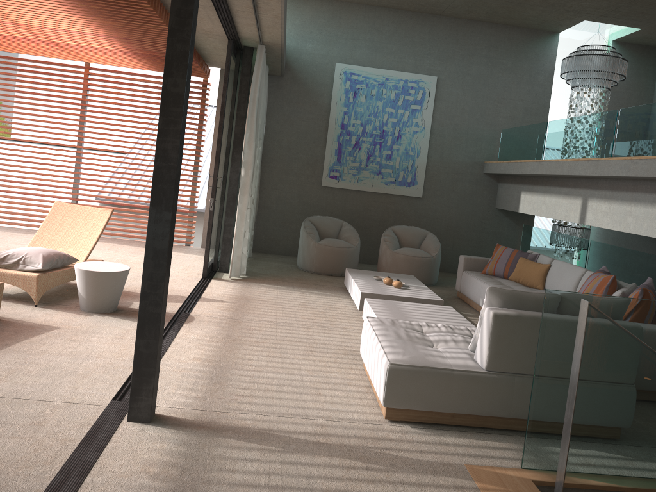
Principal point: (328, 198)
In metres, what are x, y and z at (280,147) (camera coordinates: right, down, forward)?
(-0.78, -0.84, 9.40)

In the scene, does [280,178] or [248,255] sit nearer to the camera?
[248,255]

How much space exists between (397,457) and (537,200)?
5.99 m

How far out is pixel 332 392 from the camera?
3.79 metres

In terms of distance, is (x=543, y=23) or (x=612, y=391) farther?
(x=543, y=23)

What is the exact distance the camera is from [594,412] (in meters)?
3.06

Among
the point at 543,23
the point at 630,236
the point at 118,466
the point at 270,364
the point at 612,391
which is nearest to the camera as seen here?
the point at 118,466

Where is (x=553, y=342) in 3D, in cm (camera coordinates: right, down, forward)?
(120, 77, 302)

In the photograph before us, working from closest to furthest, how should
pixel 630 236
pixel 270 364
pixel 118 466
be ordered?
pixel 118 466 < pixel 270 364 < pixel 630 236

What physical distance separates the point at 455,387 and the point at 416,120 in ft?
21.8

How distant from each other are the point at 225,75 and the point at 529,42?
558cm

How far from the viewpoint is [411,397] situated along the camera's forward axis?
338cm

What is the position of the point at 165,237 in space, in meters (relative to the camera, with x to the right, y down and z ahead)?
(-0.86, 0.21, 3.01)

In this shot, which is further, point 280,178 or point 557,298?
point 280,178

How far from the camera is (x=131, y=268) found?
712 centimetres

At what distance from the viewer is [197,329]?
4.82 metres

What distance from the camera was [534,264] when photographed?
269 inches

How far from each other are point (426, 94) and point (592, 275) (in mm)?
4951

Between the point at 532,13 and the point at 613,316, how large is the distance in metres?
6.99

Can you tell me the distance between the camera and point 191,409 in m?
3.28

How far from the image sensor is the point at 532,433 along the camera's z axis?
119 inches

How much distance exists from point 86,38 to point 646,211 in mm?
6734

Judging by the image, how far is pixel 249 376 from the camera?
12.8 ft
